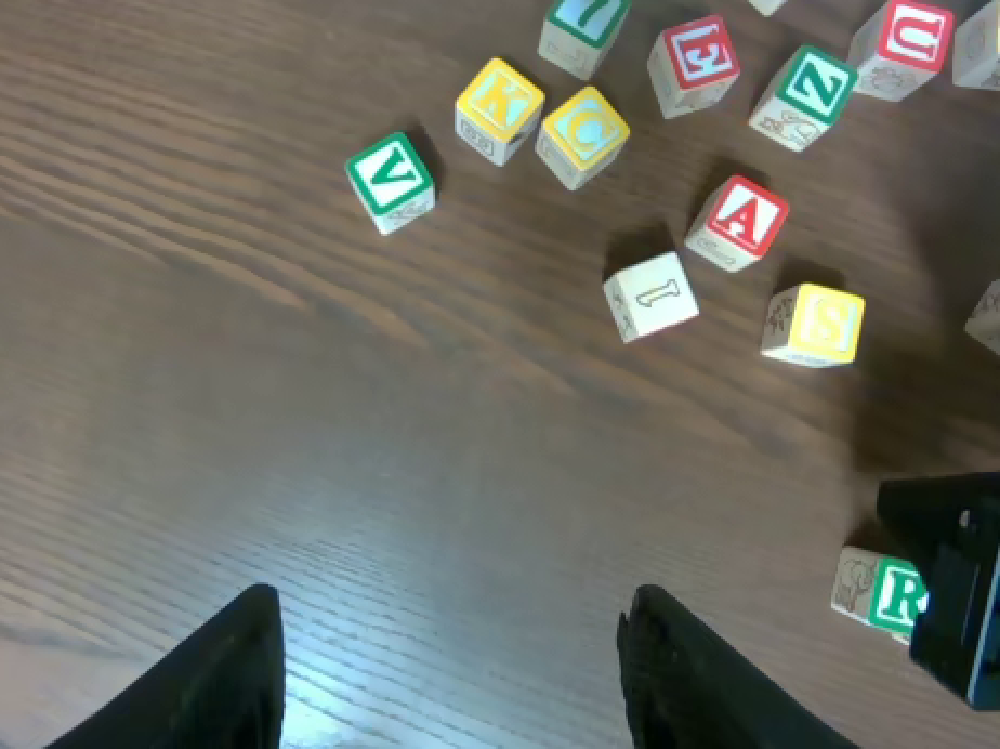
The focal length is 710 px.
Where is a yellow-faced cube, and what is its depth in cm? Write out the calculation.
Location: (583, 135)
Opposite edges: (548, 166), (613, 109)
Size in the image = sqrt((613 - 548)^2 + (166 - 109)^2) = 86 px
Real size ≈ 3.8 cm
Depth = focal length * real size / size in the image = 710 * 3.8 / 86 = 31.4 cm
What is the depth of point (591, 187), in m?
0.343
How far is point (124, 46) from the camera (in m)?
0.351
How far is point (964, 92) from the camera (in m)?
0.344
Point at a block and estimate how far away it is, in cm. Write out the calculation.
Location: (804, 98)
Opposite edges: (774, 81), (837, 118)
Size in the image = sqrt((837 - 774)^2 + (118 - 81)^2) = 73 px
Real size ≈ 3.3 cm
Depth = focal length * real size / size in the image = 710 * 3.3 / 73 = 32.1 cm
